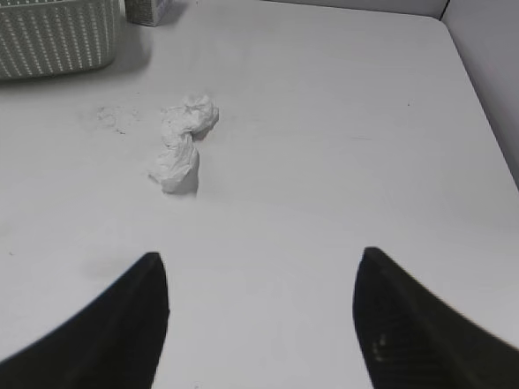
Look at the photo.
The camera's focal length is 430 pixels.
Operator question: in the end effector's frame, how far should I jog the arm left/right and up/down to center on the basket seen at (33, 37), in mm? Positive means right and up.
[-227, 36]
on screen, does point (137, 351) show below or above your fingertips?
below
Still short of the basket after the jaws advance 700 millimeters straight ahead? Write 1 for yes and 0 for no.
0
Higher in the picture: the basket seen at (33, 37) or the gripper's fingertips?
the basket seen at (33, 37)
